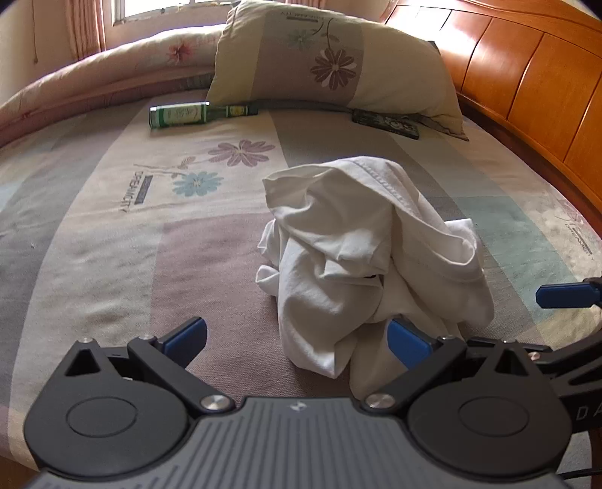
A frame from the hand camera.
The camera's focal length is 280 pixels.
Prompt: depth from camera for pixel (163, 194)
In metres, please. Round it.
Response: 0.36 metres.

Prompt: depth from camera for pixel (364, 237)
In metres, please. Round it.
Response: 0.18 metres.

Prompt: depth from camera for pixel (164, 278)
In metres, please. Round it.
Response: 0.26 metres.

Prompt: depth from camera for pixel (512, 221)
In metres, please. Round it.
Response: 0.37 metres.

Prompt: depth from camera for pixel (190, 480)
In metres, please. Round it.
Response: 0.04 metres.

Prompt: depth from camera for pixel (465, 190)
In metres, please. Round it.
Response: 0.42 metres.

